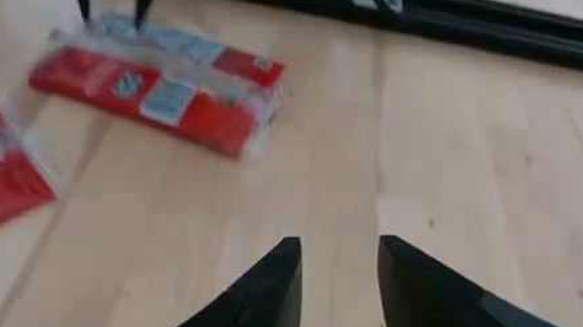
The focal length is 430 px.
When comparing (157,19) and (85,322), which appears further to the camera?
(157,19)

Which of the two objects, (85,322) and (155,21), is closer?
(85,322)

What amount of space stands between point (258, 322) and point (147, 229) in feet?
0.648

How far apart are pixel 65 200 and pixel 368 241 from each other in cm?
17.9

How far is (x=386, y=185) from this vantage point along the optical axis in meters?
0.293

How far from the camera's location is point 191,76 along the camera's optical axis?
1.032 feet

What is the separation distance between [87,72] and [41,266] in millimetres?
144

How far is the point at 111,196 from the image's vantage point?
0.254 metres

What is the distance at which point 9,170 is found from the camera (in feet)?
0.813

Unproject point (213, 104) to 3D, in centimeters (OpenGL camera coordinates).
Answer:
(-5.4, 4.1, -30.0)

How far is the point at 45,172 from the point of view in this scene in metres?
0.256

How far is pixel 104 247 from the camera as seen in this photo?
23.2cm

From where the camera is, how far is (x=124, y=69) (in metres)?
0.309

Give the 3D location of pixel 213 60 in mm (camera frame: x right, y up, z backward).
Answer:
(-60, 79, -333)

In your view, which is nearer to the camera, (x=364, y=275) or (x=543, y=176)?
(x=364, y=275)

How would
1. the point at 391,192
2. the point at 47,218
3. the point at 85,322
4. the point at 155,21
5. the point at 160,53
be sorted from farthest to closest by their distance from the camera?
the point at 155,21, the point at 160,53, the point at 391,192, the point at 47,218, the point at 85,322

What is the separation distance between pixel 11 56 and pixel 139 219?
6.98 inches

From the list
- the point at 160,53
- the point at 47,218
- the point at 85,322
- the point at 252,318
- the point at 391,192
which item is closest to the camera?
the point at 252,318

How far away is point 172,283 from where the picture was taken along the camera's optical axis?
0.225 meters

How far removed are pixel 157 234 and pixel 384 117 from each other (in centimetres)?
19.2

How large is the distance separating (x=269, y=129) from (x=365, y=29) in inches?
6.77

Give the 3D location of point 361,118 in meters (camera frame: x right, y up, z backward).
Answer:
(0.054, 0.034, -0.332)

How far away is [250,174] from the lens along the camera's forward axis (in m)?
0.281
